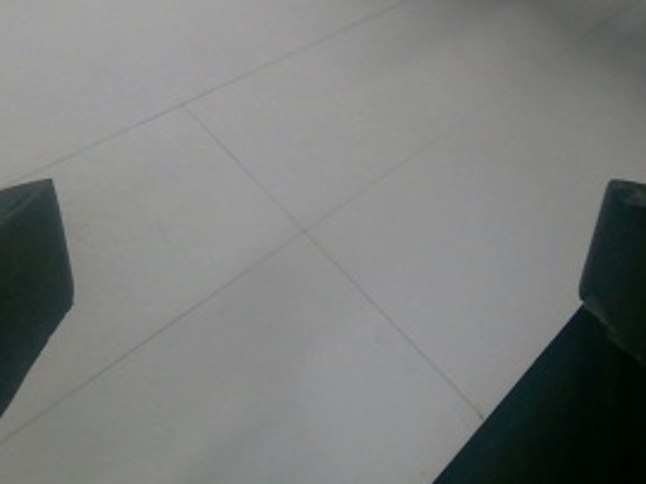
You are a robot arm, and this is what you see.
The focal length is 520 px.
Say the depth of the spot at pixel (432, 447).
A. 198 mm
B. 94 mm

A

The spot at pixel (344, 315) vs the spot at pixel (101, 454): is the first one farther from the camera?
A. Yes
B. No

A

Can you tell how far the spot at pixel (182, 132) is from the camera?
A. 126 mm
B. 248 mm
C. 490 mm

B

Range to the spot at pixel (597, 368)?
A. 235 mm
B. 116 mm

A

